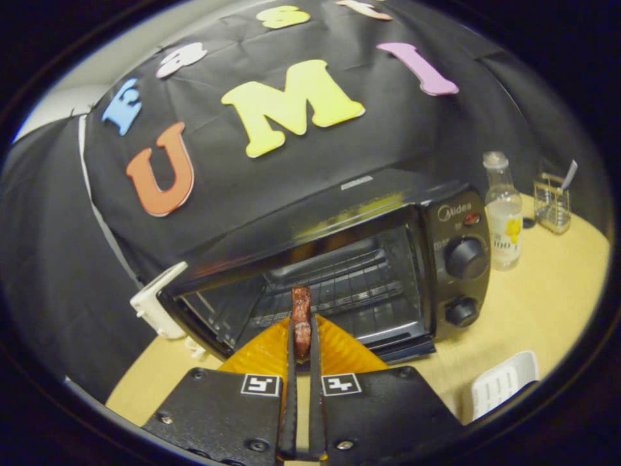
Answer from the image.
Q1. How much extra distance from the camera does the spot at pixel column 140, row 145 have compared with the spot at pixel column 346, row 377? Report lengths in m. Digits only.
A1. 0.413

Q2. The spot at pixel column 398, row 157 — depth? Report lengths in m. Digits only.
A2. 0.474

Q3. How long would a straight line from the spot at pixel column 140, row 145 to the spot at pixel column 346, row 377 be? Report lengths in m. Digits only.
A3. 0.833

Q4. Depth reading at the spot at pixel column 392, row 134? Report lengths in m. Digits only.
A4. 0.454

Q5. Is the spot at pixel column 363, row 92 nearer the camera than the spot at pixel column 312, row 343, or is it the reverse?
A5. spot at pixel column 312, row 343

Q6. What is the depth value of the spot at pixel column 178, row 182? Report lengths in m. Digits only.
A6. 0.527

